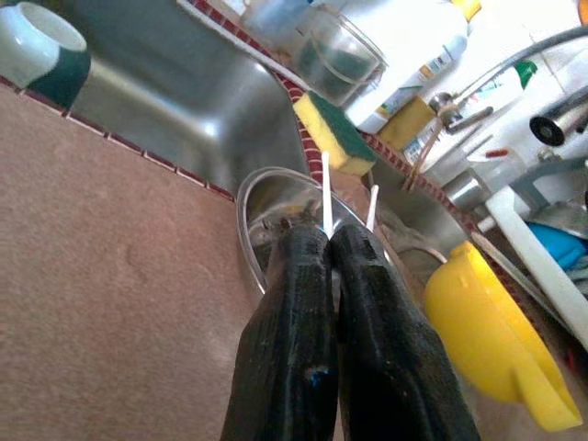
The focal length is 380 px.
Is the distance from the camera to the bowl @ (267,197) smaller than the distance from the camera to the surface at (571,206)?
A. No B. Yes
B. Yes
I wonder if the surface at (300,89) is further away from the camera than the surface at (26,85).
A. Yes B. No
A. Yes
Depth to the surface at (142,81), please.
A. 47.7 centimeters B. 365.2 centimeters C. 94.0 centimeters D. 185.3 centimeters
A. 47.7 centimeters
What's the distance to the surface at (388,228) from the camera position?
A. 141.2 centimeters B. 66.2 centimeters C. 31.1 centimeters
B. 66.2 centimeters
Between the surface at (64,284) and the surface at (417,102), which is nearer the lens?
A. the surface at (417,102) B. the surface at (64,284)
B. the surface at (64,284)
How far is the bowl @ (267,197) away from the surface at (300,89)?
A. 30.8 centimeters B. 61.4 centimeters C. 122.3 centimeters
A. 30.8 centimeters
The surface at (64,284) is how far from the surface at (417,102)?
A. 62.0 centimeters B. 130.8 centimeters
A. 62.0 centimeters
